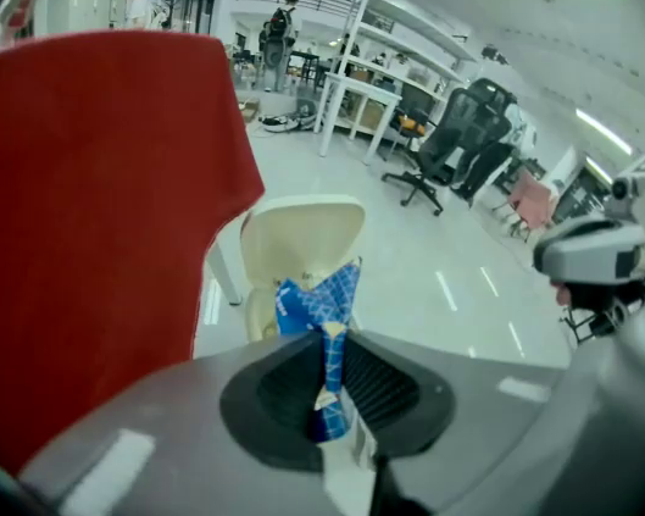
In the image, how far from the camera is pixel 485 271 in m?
1.288

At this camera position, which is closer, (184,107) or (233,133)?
(184,107)

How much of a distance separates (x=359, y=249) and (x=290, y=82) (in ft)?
12.361

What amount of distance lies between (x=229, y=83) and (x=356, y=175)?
1594 mm

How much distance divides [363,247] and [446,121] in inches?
42.08

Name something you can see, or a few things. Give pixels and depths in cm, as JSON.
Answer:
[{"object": "cream trash bin", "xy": [298, 239], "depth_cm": 27.4}, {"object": "crumpled blue wrapper", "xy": [316, 308], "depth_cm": 11.5}]

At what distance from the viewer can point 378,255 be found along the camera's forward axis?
1089 millimetres

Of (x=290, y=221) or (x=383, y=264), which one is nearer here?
(x=290, y=221)

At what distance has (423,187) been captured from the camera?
1.537 m

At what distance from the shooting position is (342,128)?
2393 mm

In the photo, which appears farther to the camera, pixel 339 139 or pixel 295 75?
pixel 295 75

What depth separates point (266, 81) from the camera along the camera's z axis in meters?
2.375

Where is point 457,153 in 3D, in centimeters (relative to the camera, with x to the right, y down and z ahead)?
(100.5, -76.0, 103.7)

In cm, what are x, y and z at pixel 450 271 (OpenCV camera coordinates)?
(92.3, 11.3, 116.9)

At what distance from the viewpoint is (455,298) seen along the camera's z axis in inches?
40.70

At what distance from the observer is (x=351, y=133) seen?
2.141m

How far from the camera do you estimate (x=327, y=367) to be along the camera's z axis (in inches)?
4.02

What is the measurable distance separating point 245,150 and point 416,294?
41.65 inches
